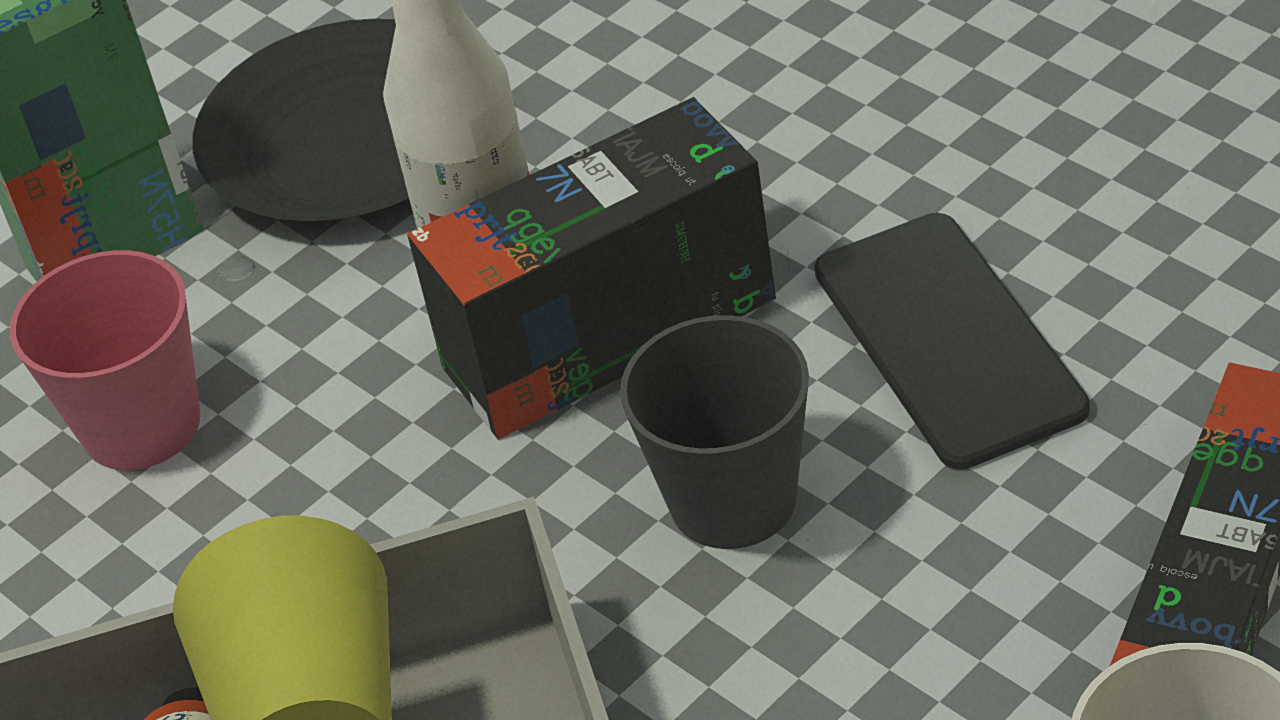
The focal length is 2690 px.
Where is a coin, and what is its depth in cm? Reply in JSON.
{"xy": [236, 268], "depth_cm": 141.0}
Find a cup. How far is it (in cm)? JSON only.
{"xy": [105, 333], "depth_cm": 133.7}
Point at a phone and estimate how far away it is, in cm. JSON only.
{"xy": [951, 341], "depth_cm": 129.7}
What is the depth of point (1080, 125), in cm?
140.5
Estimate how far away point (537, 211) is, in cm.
127.3
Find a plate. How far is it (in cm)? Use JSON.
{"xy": [305, 126], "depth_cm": 148.0}
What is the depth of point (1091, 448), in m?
1.249
